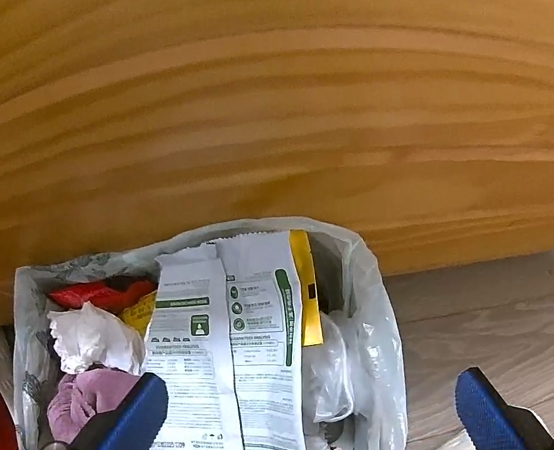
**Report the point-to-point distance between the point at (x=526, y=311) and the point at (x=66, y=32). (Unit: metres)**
0.531

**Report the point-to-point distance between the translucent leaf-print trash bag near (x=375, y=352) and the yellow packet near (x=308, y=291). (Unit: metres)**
0.055

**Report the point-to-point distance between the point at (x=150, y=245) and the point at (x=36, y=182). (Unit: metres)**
0.093

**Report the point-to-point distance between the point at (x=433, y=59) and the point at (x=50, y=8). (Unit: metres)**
0.155

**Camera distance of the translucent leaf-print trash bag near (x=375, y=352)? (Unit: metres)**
0.203

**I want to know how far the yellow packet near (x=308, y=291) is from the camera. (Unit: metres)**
0.211

